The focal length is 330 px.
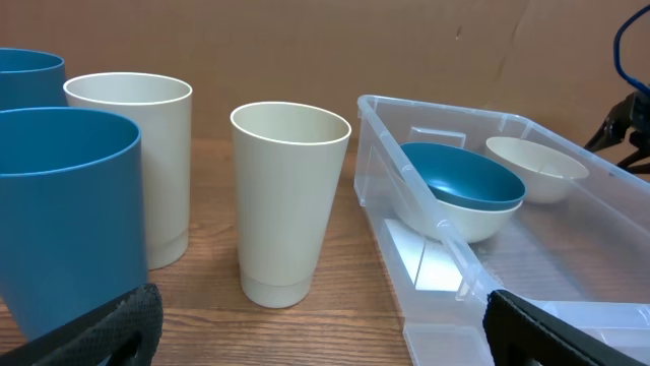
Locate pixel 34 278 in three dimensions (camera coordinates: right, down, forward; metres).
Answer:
(-0.158, 0.051, 0.177)

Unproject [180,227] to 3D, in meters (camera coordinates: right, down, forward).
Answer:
(-0.141, 0.042, 0.318)

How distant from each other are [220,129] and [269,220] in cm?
40.0

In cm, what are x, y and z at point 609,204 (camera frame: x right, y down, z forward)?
(32.4, 2.4, 37.3)

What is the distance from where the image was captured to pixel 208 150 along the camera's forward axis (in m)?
0.56

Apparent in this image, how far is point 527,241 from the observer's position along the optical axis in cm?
44.9

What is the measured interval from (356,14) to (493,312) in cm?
52.1

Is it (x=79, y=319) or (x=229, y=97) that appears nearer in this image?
(x=79, y=319)

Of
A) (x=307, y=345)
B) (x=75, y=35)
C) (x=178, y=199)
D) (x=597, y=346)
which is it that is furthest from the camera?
(x=75, y=35)

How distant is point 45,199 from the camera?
0.16 meters

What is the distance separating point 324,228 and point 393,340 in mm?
118

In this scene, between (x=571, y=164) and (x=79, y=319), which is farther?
(x=571, y=164)

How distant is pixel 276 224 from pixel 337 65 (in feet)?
1.28

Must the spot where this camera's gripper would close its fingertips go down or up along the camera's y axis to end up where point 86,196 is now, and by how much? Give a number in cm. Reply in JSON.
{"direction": "up", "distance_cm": 2.7}

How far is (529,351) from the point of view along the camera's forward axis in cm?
7.6

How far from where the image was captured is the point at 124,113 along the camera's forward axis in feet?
0.78

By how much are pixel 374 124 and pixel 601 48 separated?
507mm

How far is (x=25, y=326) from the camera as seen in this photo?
0.20 metres

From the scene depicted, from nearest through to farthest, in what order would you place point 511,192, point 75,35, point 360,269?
point 360,269 → point 511,192 → point 75,35

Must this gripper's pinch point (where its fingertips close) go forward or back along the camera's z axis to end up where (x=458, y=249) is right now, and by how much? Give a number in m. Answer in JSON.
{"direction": "forward", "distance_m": 0.103}

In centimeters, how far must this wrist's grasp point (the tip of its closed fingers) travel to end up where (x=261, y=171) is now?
14.1

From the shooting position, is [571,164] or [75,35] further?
[75,35]

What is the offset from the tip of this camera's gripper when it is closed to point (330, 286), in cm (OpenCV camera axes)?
(0.5, 6.9, 23.8)

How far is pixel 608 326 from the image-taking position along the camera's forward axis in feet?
0.57

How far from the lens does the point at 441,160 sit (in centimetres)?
48.3

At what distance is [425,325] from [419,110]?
1.008 ft

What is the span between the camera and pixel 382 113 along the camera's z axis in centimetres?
47.5
